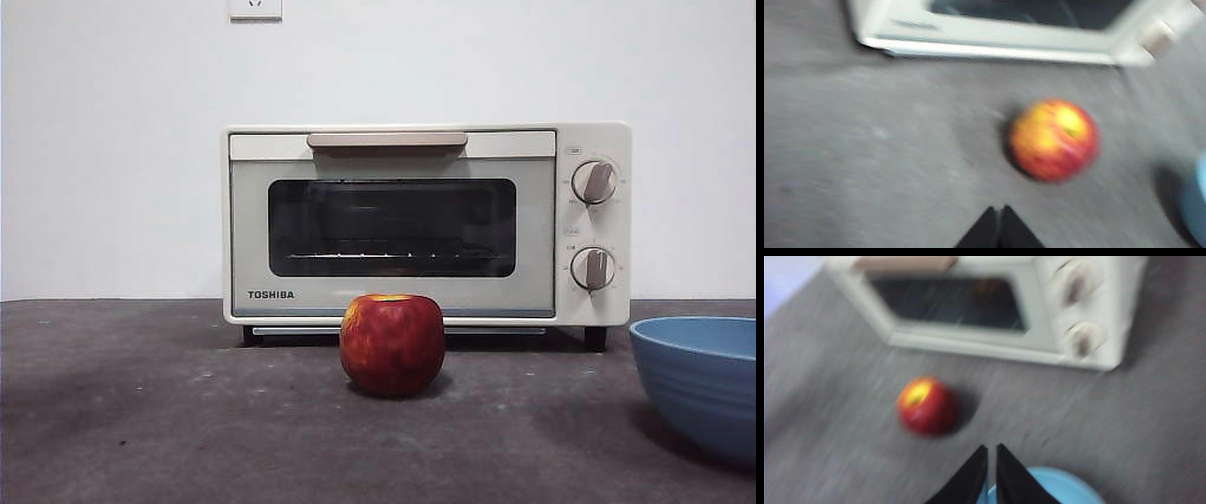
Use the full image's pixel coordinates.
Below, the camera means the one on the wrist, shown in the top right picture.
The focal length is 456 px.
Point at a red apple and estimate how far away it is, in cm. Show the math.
Location: (1053, 140)
Edges: (1017, 165), (1087, 114)
Apparent size = √((1087 − 1017)² + (165 − 114)²) = 87 px
Real size ≈ 7.9 cm
Distance = focal length × real size / apparent size = 456 × 7.9 / 87 = 41.4 cm
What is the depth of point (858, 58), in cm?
41.7
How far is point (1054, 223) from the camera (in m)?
0.41
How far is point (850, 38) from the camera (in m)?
0.43
